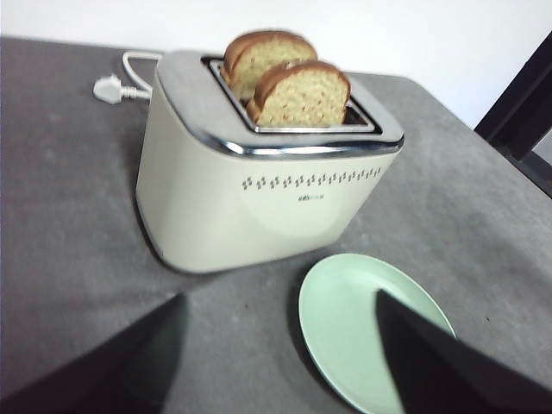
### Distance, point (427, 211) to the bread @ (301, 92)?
42.9 cm

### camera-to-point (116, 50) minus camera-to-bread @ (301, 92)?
33.4 cm

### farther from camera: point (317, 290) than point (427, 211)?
No

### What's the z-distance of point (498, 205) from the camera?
80.8 cm

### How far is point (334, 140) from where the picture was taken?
35.8 cm

